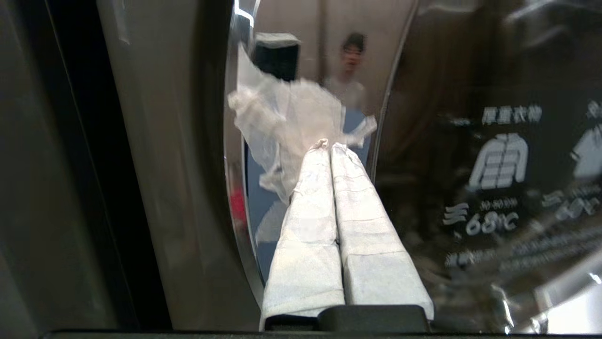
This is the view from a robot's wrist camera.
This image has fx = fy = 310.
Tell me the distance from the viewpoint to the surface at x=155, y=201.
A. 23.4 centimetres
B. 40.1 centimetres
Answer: A. 23.4 centimetres
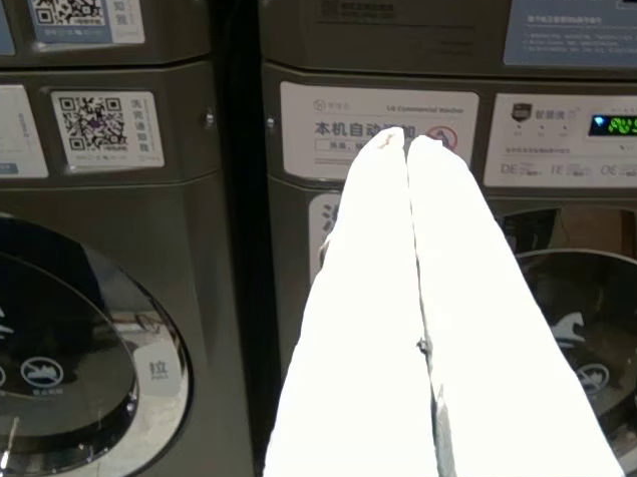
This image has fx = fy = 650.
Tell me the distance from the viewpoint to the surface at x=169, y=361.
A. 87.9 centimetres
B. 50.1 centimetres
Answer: A. 87.9 centimetres
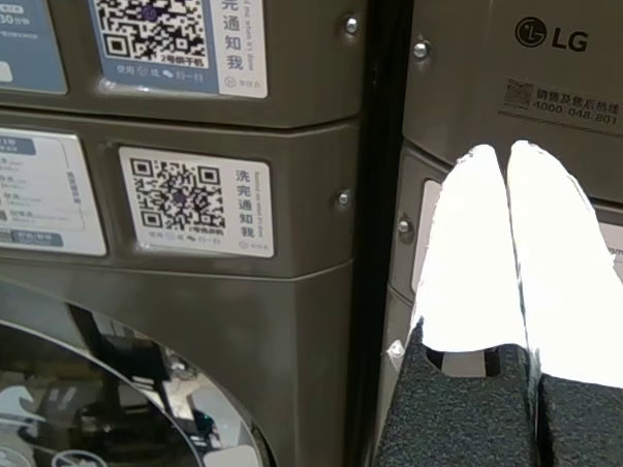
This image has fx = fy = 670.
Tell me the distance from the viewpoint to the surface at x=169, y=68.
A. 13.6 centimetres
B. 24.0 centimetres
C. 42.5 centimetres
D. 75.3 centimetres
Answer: C. 42.5 centimetres
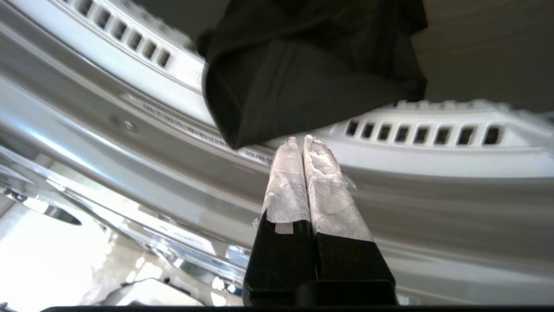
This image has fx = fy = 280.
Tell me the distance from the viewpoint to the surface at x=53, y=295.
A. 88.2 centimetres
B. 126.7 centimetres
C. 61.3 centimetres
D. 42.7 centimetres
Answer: B. 126.7 centimetres
